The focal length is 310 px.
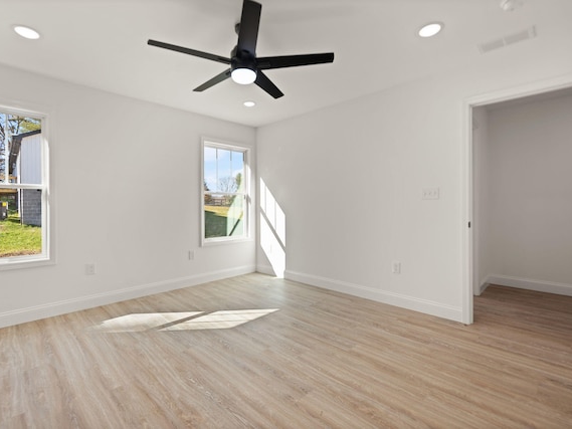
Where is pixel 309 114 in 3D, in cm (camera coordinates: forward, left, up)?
(450, -33, 147)

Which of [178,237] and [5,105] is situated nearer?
[5,105]

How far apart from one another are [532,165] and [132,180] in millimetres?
5411

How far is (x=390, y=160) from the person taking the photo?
3678 mm

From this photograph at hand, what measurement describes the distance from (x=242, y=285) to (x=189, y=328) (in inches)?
59.7

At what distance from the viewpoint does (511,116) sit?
4506 mm

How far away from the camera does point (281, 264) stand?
16.1ft

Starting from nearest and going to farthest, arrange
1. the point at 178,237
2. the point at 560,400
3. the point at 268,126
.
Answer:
1. the point at 560,400
2. the point at 178,237
3. the point at 268,126

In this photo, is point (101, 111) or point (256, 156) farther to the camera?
point (256, 156)

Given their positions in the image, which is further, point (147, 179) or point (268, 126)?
point (268, 126)

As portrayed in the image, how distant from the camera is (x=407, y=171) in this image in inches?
139

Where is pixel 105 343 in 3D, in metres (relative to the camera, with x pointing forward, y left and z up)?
(2.59, 1.56, -1.11)

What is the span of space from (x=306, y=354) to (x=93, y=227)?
9.13 feet

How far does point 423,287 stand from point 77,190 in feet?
13.1

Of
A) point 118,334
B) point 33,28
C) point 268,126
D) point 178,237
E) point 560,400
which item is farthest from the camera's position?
point 268,126

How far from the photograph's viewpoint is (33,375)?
2.11m

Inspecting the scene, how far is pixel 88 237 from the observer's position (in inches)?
136

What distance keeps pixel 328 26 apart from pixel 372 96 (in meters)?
1.62

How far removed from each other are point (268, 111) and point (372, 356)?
11.1 ft

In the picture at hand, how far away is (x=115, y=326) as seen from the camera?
2947mm

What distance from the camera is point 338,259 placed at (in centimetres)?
419

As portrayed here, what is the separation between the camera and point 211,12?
2175mm

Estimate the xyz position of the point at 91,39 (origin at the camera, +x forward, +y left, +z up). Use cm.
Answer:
(247, 159, 144)
